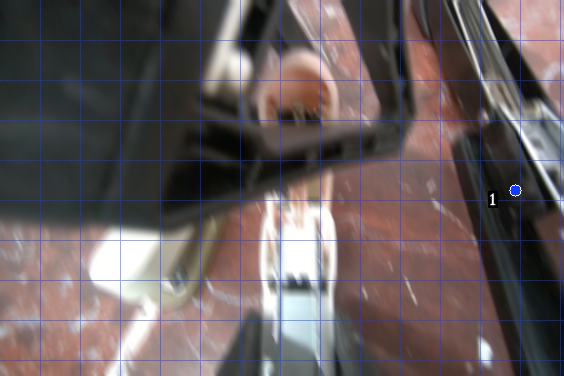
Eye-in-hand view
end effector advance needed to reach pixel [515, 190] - 0.018 m.
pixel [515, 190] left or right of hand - Right.
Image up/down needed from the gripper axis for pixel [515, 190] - Up.
